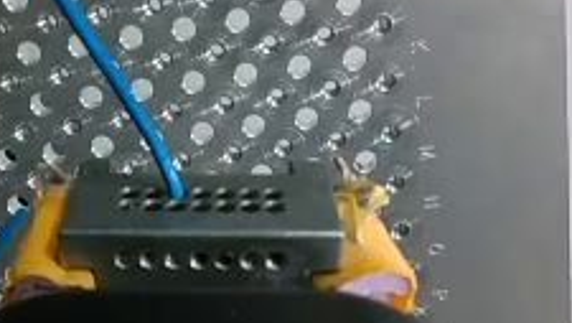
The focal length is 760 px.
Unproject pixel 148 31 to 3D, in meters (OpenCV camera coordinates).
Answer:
(-0.056, -0.053, 0.308)

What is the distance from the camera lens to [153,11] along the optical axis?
1.003 ft

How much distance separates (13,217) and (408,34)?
7.24 inches

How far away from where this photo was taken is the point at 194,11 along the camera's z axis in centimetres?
30.6

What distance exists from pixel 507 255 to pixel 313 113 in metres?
0.104

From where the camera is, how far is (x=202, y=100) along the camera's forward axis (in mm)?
317

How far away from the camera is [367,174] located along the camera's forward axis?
1.073ft

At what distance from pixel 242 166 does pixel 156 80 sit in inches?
2.04

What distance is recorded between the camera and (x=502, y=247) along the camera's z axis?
1.105 feet

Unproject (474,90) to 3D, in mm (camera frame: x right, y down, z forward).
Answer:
(74, -28, 316)

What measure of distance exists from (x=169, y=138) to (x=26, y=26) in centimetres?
7.4

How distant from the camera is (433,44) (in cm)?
31.0

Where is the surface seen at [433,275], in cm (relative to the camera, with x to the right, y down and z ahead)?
(6.4, 5.0, 34.1)

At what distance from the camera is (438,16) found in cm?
30.7

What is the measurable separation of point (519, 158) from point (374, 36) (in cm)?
7.8

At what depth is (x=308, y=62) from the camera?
12.28 inches

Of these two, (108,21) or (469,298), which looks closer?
(108,21)

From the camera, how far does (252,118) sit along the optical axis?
0.318m

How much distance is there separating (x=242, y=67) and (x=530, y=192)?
0.424 feet
